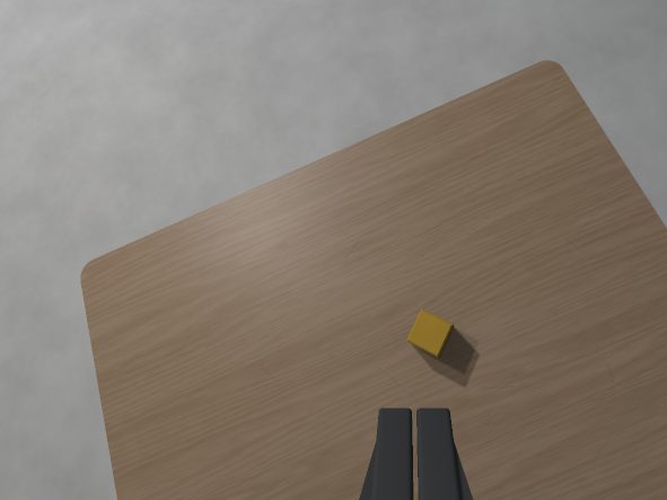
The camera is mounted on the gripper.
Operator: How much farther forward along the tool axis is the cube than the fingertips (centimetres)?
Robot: 24.7 cm
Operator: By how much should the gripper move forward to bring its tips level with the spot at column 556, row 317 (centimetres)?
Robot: 26.7 cm
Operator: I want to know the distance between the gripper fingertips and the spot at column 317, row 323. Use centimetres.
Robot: 31.5 cm
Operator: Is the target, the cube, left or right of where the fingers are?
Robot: right
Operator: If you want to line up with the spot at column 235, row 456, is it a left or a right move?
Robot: left
